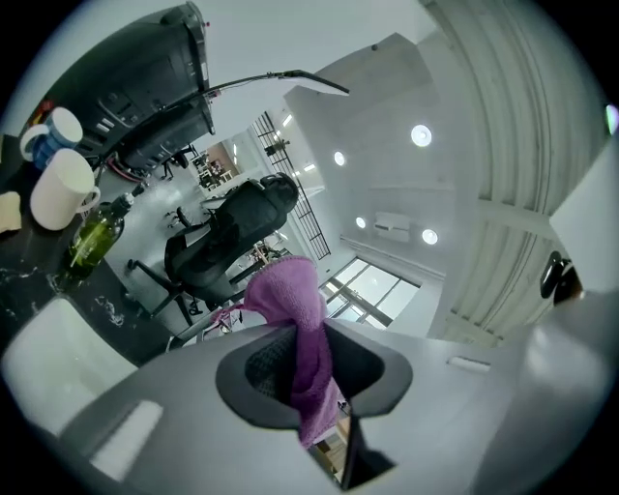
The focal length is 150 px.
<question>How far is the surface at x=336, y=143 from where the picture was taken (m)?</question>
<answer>4.62</answer>
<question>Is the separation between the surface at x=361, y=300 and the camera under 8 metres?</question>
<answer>Yes</answer>
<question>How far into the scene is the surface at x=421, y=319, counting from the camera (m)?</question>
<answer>3.13</answer>
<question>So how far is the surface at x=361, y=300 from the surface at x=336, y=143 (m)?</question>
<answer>5.73</answer>
